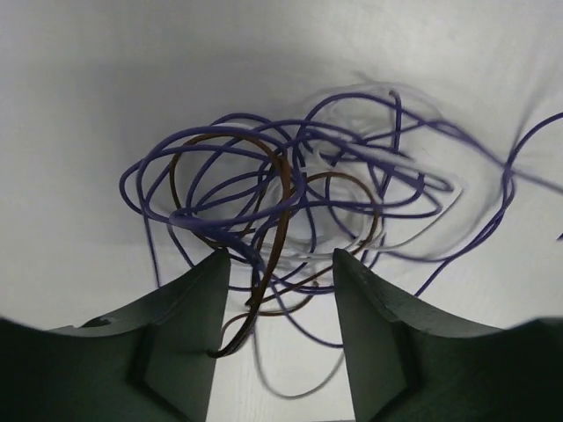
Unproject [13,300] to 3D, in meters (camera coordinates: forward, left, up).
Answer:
(0.163, 0.129, -0.040)

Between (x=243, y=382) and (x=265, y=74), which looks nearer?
(x=265, y=74)

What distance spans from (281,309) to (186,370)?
97 millimetres

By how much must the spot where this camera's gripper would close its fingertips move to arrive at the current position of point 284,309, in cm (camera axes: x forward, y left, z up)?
(3.0, -0.2, -3.1)

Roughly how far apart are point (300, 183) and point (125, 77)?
0.071m

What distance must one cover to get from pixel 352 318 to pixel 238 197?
67 millimetres

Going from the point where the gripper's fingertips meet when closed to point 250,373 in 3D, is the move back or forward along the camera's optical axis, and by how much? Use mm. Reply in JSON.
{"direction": "forward", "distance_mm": 59}

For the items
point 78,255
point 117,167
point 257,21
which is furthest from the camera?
point 78,255

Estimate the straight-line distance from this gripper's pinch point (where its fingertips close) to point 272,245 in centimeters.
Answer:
0.6

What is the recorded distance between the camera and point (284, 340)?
0.636ft

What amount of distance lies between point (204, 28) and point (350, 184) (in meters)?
0.077

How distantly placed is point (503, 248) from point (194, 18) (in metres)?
0.168

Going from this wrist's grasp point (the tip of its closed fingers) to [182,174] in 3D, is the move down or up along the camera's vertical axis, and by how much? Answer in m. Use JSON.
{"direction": "up", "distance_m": 0.034}

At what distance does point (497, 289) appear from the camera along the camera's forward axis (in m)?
0.184

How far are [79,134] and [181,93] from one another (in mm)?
40

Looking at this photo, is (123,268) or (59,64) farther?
(123,268)

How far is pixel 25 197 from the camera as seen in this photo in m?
0.134

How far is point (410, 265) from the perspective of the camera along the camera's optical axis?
0.169 metres

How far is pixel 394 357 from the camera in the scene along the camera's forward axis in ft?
0.218

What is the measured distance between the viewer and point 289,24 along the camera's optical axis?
0.357ft

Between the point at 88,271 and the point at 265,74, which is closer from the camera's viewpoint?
the point at 265,74

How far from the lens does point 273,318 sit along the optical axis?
0.183 metres

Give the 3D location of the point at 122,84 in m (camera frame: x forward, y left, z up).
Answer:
(0.115, 0.054, 0.044)

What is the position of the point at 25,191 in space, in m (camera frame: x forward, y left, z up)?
(0.133, 0.101, 0.010)

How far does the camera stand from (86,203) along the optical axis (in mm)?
138

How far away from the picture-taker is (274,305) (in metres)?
0.177

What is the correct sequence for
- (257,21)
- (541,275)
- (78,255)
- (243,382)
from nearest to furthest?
(257,21), (78,255), (541,275), (243,382)
